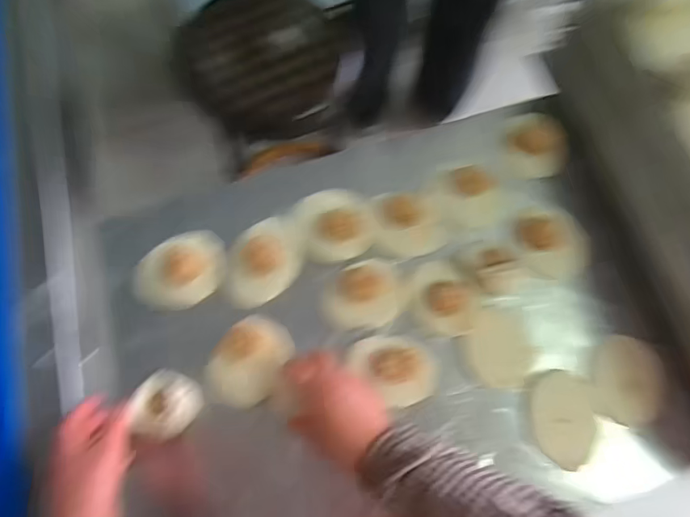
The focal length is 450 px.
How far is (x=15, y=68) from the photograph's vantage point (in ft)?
2.03

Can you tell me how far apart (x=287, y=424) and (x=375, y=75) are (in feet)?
3.95

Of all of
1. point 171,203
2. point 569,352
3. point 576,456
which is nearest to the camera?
point 576,456

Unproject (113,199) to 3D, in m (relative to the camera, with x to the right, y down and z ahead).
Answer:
(-0.326, -0.082, 0.634)

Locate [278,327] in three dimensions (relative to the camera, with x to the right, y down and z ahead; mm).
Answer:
(-76, 79, 517)

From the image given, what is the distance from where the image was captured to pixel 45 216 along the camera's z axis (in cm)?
54.0

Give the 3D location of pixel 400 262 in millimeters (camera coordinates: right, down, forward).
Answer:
(67, 5, 543)

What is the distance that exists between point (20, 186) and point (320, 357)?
41.9cm

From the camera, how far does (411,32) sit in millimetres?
1318

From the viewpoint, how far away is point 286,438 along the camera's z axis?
469mm

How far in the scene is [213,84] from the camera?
2.700 feet

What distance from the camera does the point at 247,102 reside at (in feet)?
2.74

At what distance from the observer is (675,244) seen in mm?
497

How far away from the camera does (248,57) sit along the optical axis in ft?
2.82

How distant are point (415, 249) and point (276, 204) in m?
0.24

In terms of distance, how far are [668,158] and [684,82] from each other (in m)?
0.08

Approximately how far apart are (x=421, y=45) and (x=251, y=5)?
0.60 meters

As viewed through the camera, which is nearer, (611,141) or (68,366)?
(68,366)

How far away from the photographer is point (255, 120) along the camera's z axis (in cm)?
85.9

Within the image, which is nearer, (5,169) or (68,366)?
(68,366)

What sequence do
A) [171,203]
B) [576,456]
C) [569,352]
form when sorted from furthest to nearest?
[171,203] > [569,352] > [576,456]

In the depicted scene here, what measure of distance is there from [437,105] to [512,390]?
115.1 cm
